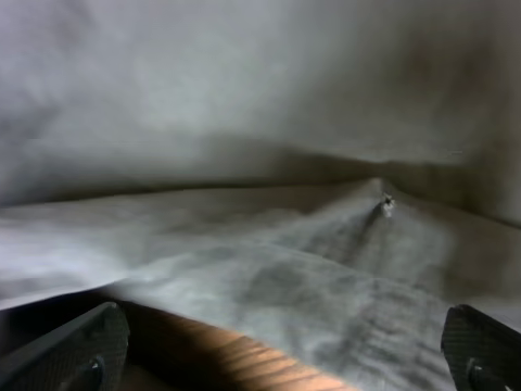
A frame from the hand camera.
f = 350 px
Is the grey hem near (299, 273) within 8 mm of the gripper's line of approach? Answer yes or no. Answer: no
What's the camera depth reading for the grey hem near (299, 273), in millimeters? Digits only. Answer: 146
